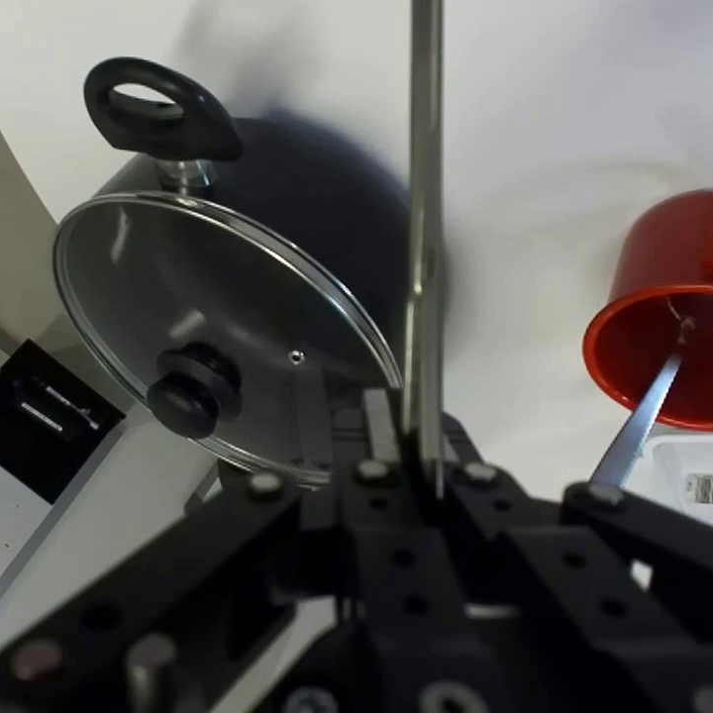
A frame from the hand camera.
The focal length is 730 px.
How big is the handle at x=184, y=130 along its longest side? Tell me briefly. The physical length of the handle at x=184, y=130 comes to roughly 0.076 meters.
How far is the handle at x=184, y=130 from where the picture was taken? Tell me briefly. Measured from the camera, the handle at x=184, y=130 is 0.330 meters away.
